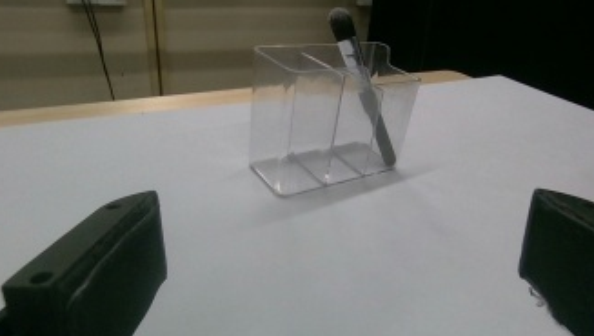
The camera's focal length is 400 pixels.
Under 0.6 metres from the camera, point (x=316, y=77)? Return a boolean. true
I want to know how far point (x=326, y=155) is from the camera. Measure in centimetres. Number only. 30.5
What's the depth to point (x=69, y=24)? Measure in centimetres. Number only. 123.9
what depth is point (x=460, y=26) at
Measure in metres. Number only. 1.355
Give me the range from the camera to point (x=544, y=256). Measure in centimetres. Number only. 7.9
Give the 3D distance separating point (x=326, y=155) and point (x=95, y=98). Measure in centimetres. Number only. 131.4
